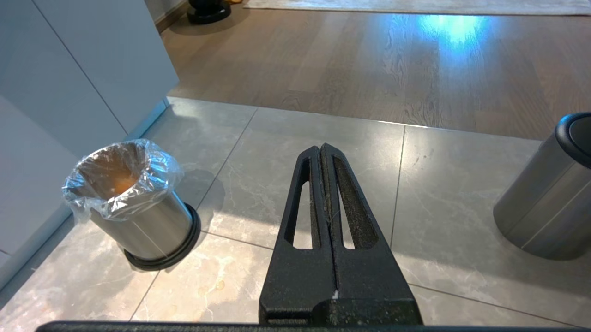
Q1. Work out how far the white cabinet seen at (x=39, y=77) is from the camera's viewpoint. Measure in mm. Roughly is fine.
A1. 753

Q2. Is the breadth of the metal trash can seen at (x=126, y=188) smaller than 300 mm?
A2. Yes.

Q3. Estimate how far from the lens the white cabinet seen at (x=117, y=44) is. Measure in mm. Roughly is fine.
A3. 932

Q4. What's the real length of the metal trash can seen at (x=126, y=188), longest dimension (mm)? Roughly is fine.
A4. 353

